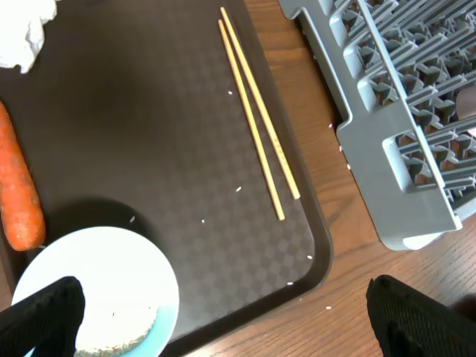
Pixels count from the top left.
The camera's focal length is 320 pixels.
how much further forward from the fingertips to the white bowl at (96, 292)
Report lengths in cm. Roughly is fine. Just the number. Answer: 13
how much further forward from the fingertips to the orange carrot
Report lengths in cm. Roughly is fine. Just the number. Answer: 16
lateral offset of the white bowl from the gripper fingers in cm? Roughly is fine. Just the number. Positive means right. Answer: -11
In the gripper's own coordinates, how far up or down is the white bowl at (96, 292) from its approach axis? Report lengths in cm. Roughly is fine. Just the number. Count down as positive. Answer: 13
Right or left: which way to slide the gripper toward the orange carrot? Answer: left
